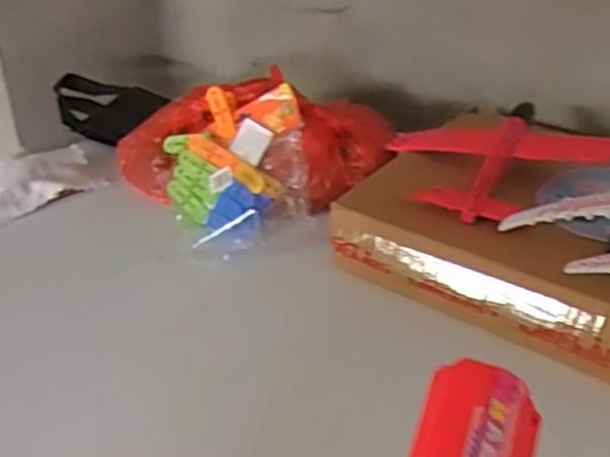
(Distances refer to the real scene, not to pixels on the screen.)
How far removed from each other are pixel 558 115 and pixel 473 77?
11.7cm

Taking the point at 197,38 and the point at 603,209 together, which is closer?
the point at 603,209

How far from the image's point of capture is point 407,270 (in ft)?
2.08

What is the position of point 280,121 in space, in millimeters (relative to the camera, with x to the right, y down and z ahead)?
(-26, -109, 737)

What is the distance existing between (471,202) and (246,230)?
206mm

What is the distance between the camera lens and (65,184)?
0.82 m

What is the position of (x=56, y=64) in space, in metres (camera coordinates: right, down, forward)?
(-0.378, -0.249, 1.080)

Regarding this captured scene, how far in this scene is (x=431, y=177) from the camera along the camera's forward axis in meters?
0.69

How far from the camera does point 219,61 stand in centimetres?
115.5

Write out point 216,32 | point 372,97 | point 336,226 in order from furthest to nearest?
point 216,32 → point 372,97 → point 336,226

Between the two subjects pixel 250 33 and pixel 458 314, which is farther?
pixel 250 33

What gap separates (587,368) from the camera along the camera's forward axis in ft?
1.80

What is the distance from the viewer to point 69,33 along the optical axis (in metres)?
1.08

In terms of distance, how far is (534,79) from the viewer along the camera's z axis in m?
0.87

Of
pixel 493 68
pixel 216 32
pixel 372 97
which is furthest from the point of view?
pixel 216 32

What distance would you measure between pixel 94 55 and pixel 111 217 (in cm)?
46.9

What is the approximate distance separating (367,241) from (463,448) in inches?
14.99

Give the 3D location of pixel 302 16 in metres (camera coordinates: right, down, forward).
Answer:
(-0.004, -0.298, 1.014)

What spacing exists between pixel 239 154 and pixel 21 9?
472 mm

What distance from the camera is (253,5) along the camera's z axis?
1.06m

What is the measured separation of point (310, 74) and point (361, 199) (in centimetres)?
41.2

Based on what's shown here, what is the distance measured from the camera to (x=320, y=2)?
0.99 metres

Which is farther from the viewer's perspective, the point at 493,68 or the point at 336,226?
the point at 493,68
